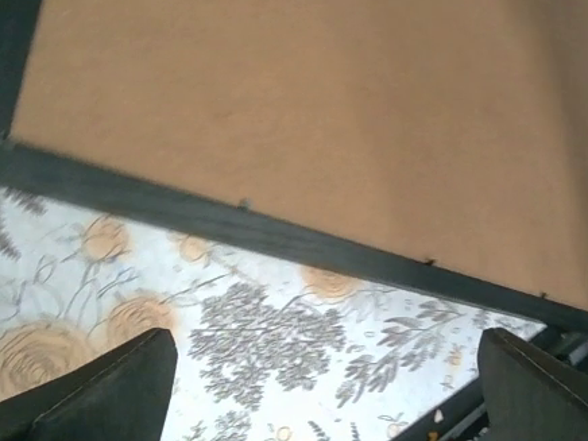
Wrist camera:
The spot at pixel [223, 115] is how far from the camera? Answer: 27.0 cm
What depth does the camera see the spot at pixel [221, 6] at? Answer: 27.7 cm
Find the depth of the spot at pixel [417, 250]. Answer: 33.0 cm
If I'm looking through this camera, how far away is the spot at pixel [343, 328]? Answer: 30.4 cm
